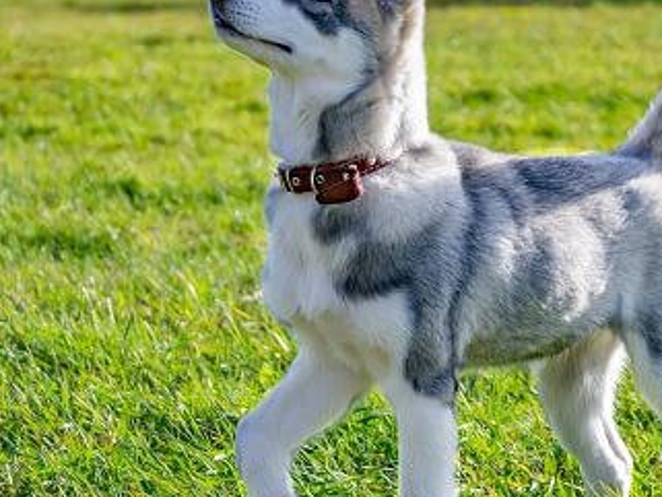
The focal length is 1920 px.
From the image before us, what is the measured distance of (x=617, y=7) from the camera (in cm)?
1308

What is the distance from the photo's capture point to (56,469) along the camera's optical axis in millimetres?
3775

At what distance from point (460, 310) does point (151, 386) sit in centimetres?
119

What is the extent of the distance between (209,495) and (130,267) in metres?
1.93

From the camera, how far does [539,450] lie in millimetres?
3981

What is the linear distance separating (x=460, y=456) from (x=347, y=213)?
2.61ft

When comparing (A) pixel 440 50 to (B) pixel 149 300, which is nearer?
(B) pixel 149 300

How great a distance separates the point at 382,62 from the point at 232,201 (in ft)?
10.2

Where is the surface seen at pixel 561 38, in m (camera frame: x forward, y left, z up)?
(11.13, -1.35, 1.23)

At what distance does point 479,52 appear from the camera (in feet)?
34.5

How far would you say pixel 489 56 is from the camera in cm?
1030

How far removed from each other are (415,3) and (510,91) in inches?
216

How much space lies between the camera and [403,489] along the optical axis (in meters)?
3.27

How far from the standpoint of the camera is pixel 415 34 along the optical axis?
348cm

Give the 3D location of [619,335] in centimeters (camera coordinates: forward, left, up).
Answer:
(365, -55, -16)

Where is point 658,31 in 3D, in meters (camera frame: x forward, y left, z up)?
(11.38, -1.96, 1.29)

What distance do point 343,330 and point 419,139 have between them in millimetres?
414

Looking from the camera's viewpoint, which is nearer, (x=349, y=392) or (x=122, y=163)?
(x=349, y=392)

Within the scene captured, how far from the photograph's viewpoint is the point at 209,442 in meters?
3.97

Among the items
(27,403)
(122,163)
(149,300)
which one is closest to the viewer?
(27,403)

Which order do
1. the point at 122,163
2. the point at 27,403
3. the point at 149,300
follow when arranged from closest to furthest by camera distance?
the point at 27,403 < the point at 149,300 < the point at 122,163
